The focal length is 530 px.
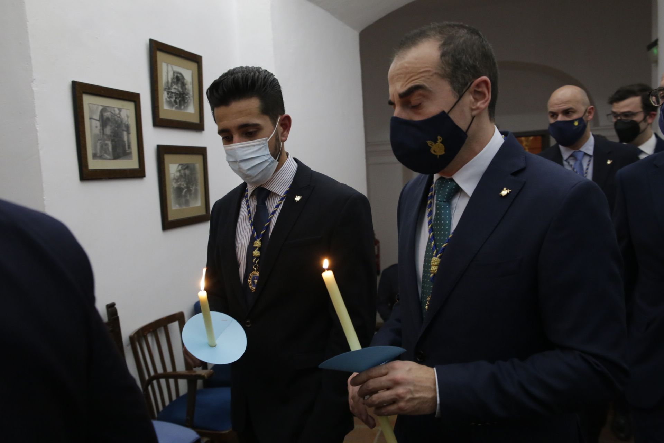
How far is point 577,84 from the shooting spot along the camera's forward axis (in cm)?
775

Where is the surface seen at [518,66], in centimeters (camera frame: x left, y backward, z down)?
(-285, -808, -236)

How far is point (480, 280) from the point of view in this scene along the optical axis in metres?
1.16

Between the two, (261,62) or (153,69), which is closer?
(153,69)

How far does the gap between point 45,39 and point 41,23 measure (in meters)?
0.07

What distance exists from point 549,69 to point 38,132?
7.35m

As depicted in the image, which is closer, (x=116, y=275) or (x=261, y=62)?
(x=116, y=275)

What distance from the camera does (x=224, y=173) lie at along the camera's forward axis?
12.8 feet

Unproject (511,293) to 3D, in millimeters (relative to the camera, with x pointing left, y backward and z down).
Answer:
(-386, -1136, 154)

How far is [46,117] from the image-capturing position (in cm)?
239

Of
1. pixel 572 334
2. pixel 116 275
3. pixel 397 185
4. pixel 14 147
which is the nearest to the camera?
pixel 572 334

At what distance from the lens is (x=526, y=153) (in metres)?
1.29

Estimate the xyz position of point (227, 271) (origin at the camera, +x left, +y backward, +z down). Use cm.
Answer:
(38, -195, 18)

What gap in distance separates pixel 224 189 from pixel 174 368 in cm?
133

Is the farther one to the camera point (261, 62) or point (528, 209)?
point (261, 62)

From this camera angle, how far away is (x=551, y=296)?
1.09 m

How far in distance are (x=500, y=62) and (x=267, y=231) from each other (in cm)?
707

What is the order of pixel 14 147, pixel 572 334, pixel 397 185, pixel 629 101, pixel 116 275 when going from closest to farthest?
pixel 572 334 < pixel 14 147 < pixel 116 275 < pixel 629 101 < pixel 397 185

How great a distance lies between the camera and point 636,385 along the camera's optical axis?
1.97 meters

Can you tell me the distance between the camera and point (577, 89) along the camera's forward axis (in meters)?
3.58

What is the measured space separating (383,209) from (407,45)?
717 centimetres

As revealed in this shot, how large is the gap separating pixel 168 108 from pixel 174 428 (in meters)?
1.85

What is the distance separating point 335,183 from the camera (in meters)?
1.96
